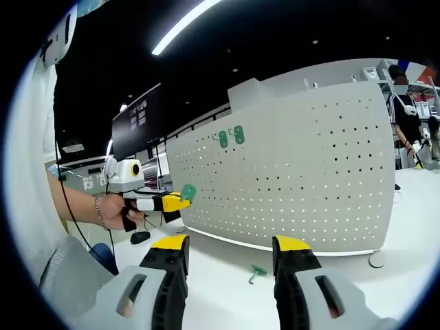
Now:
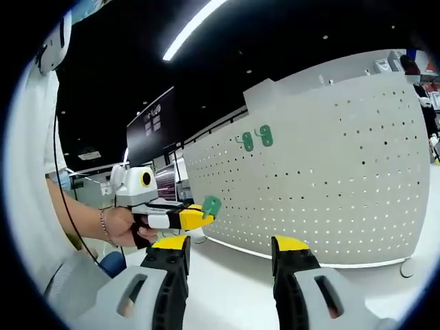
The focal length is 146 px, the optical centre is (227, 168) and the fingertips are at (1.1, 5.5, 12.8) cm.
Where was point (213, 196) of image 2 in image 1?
[190, 184]
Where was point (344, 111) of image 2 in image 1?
[320, 113]
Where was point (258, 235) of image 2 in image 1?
[239, 224]
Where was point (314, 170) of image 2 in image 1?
[290, 164]
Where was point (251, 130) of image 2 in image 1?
[226, 130]
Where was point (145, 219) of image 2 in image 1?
[134, 203]
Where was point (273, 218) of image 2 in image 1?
[252, 208]
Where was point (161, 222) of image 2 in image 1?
[147, 205]
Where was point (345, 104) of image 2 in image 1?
[321, 108]
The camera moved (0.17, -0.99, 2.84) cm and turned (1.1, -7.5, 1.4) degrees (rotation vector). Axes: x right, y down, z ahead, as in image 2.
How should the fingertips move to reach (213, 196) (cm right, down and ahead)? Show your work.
In image 1: (190, 184)
Lens distortion: small
Without the rotation = (190, 184) rotated by (-1.1, 7.5, -1.4) degrees = (210, 187)
Parallax in y = 187 - 196 = -9 px, too small to triangulate
Estimated depth: about 20.9 cm
Right of the camera = (x - centre x) * depth / focal length = (213 - 227) * 20.9 / 146 = -2.0 cm
Down from the camera = (y - centre y) * depth / focal length = (196 - 168) * 20.9 / 146 = 4.0 cm
From the fingertips = (right, down, depth) - fingertips = (-2.0, 4.0, 20.9) - (1.1, 5.5, 12.8) = (-3.1, -1.5, 8.1) cm
Between the fingers? no
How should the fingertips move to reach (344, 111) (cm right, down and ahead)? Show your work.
In image 1: (320, 113)
Lens distortion: too large to triangulate
Estimated depth: about 17.1 cm
Right of the camera: about 19.6 cm
Down from the camera: about -9.7 cm
From the fingertips = (right, down, depth) - fingertips = (19.6, -9.7, 17.1) - (1.1, 5.5, 12.8) = (18.5, -15.2, 4.3) cm
Between the fingers? no
